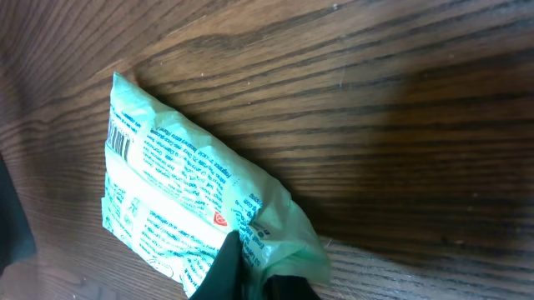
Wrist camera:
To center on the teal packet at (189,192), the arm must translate left.
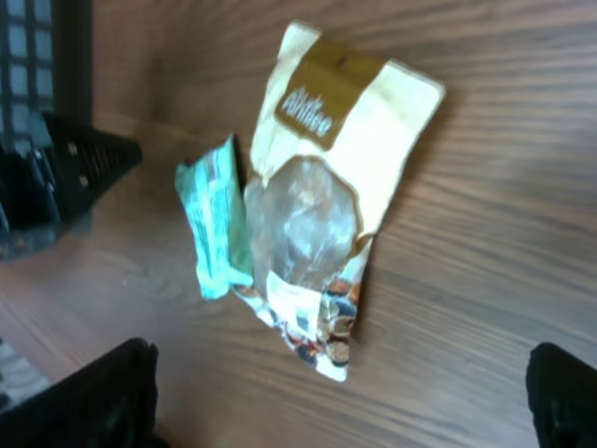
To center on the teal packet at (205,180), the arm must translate left.
